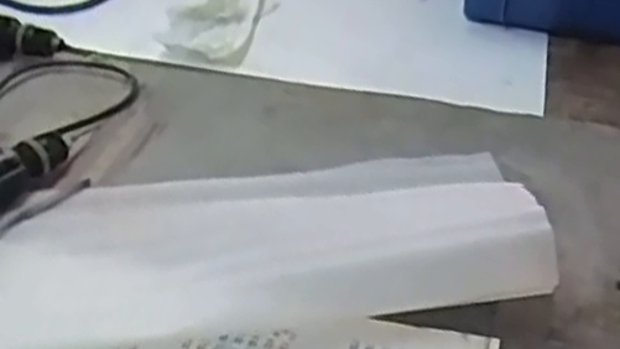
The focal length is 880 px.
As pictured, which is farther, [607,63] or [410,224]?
[607,63]

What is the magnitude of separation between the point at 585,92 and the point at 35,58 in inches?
18.60

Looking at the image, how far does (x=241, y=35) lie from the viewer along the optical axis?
0.824 metres

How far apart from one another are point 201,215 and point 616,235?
0.271m

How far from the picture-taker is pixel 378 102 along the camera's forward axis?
72.1 centimetres

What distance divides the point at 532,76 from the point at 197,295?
15.63 inches

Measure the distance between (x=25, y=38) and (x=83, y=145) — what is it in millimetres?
168

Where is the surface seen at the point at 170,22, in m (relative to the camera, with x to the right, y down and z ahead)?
(-0.129, -0.141, 0.818)

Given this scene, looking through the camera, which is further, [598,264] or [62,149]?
[62,149]

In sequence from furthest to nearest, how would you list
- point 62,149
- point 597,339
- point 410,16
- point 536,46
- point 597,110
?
point 410,16
point 536,46
point 597,110
point 62,149
point 597,339

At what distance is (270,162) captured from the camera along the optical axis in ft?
2.245

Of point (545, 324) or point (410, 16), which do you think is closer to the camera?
point (545, 324)

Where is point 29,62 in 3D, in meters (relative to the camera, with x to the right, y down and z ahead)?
(-0.242, -0.098, 0.771)

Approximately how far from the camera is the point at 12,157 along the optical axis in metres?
0.604

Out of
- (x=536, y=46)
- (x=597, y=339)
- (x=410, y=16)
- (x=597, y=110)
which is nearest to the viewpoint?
(x=597, y=339)

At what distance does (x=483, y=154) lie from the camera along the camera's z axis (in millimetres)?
648

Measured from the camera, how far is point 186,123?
0.698 metres

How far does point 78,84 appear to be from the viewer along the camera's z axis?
74.4 cm

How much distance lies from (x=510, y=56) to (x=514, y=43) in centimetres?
1.9

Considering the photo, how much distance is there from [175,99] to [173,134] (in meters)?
0.044

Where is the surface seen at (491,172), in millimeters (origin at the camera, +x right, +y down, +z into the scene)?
(131, -2, 634)

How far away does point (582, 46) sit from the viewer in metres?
0.803

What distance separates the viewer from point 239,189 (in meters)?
0.610
